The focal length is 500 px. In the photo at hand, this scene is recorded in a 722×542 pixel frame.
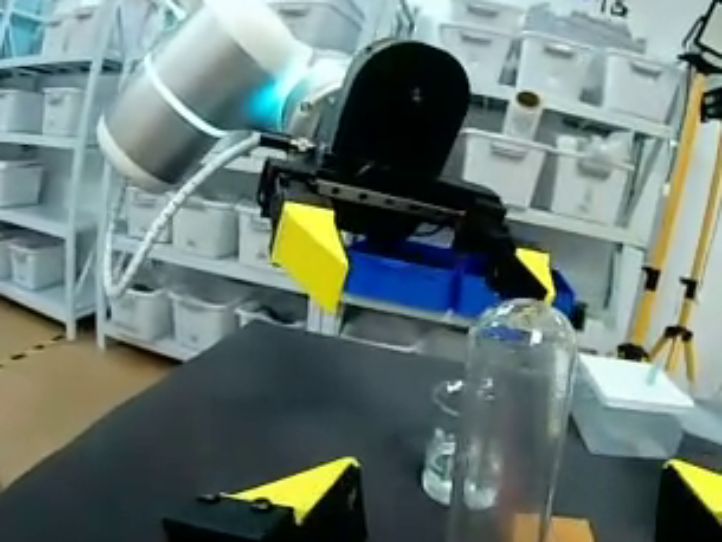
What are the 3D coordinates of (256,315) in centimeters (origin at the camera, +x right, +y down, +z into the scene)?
(-44.6, 18.1, 207.9)

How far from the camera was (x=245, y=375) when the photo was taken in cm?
53.4

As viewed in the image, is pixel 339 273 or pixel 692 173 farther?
pixel 692 173

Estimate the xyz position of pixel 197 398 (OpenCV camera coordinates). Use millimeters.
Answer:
(-166, 119, 463)

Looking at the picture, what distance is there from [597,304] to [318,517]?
2.343m

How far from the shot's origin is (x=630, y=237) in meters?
1.612

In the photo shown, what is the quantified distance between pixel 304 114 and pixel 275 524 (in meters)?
0.299

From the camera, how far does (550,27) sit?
2027 mm

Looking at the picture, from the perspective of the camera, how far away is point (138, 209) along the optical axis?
7.138 feet

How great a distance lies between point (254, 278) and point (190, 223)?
14.75 inches

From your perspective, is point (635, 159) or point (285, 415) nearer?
point (285, 415)

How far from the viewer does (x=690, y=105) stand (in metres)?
1.385

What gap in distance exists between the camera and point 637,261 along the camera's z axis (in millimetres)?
1987

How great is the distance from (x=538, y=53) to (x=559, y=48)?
0.268ft

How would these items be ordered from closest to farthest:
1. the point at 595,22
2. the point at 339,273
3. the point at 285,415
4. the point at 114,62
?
the point at 339,273 < the point at 285,415 < the point at 595,22 < the point at 114,62

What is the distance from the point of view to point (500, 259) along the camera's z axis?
232 millimetres

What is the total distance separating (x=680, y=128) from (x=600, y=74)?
0.365 m

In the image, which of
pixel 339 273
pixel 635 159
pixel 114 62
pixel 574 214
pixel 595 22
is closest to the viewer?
pixel 339 273

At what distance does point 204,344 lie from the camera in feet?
6.970

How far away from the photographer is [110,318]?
2.284m

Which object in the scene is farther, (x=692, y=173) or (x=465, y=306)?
(x=692, y=173)

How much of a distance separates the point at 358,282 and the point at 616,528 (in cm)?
156.2

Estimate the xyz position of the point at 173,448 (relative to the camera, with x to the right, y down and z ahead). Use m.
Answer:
(-0.162, 0.138, 0.373)
